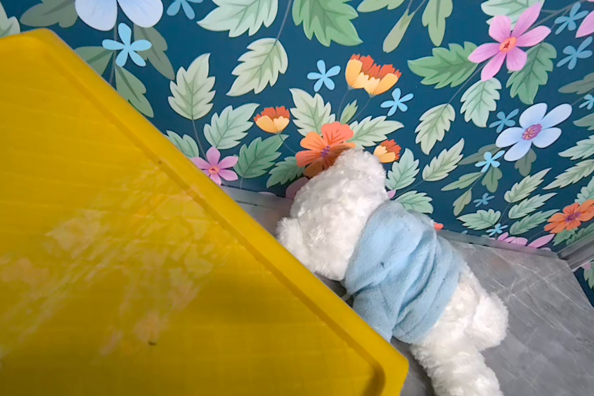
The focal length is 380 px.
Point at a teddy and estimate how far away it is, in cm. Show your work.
Pixel: (348, 232)
Edges: (309, 180), (499, 384)
Span in pixels = √((499 - 309)² + (384 - 180)²) = 279 px
Physical span ≈ 27.8 cm
Depth = focal length × physical span / span in pixels = 380 × 27.8 / 279 = 37.9 cm
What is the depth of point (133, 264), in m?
0.117
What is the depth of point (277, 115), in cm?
41.3
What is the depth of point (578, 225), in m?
0.687
